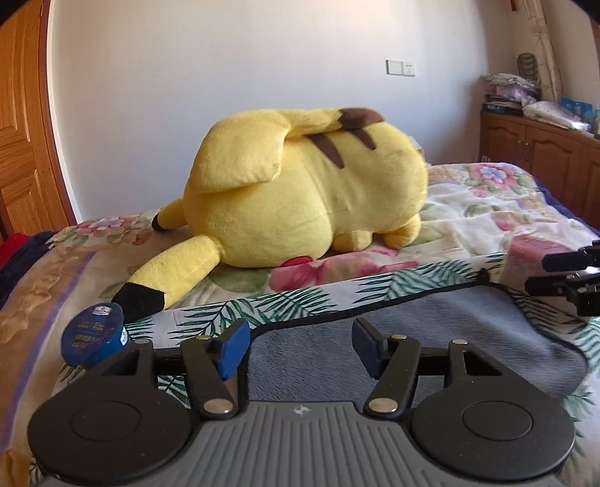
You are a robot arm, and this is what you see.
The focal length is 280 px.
(1) Would you say the big yellow plush toy located at column 300, row 191 or the spot at pixel column 269, row 472 is farther from the camera?
Solution: The big yellow plush toy located at column 300, row 191.
(2) Could you check which is nearer to the camera, the towel located at column 431, row 333 or the blue cup located at column 96, row 333?
Solution: The blue cup.
(3) If I'm looking through this camera, how far away is the spot at pixel column 406, row 359?
Solution: Roughly 8.3 cm.
